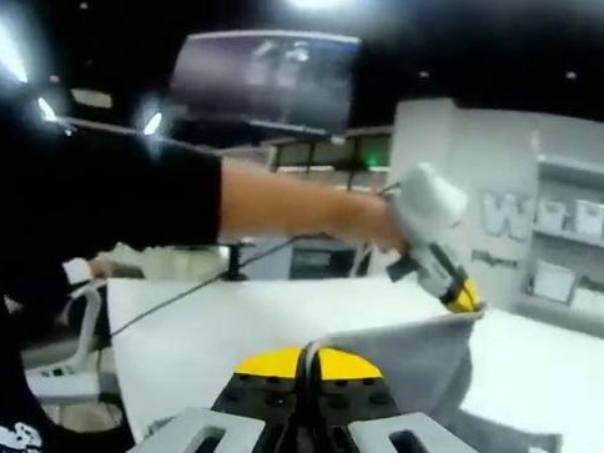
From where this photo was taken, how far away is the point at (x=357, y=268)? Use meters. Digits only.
2.973
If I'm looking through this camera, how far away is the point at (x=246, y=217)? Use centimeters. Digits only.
26.3
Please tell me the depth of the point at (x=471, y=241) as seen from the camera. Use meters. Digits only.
2.340
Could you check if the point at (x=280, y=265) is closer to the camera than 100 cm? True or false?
False.
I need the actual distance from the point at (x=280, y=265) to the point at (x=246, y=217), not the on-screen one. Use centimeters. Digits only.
224.3
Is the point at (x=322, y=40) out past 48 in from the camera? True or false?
False.
